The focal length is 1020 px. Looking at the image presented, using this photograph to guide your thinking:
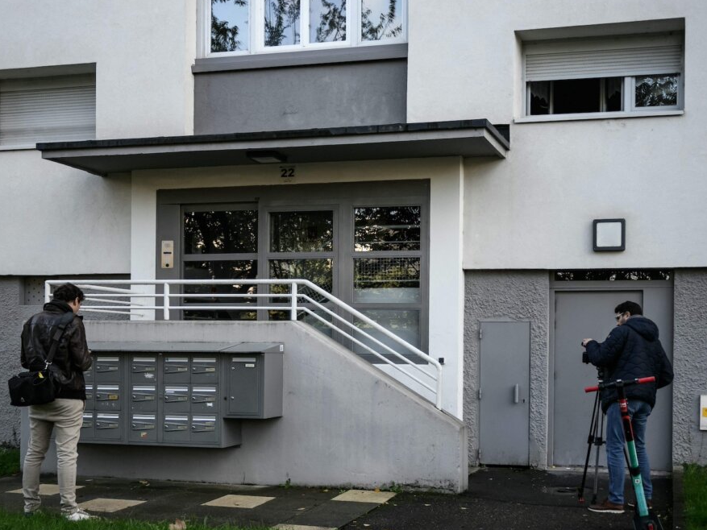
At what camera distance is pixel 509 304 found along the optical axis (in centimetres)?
1194

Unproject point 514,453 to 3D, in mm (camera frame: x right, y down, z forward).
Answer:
(1866, 2180, 11782)

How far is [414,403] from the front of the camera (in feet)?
33.8

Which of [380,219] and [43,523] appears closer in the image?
[43,523]

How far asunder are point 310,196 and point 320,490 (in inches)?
148

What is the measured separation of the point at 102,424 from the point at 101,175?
3.71 metres

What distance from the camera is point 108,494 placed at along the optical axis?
1013 centimetres

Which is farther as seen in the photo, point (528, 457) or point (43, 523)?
point (528, 457)

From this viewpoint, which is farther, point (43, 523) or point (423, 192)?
point (423, 192)

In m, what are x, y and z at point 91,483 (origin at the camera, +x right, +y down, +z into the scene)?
(-2.83, 2.36, 10.91)

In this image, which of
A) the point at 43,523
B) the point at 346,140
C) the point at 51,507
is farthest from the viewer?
the point at 346,140

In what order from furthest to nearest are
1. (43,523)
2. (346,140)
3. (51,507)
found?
(346,140) → (51,507) → (43,523)

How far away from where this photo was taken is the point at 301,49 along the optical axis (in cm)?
1276

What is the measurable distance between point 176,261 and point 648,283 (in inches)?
226

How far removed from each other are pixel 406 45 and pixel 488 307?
3.30 meters

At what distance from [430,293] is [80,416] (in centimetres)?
471

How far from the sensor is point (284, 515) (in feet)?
29.3

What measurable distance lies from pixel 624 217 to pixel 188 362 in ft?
16.7

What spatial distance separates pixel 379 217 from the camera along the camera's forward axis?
12.3 metres

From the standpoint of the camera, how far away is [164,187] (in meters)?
12.9

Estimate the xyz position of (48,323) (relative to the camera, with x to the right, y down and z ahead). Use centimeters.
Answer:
(-252, 48, 837)

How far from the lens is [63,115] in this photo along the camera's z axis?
13.9 metres

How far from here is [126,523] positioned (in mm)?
7973
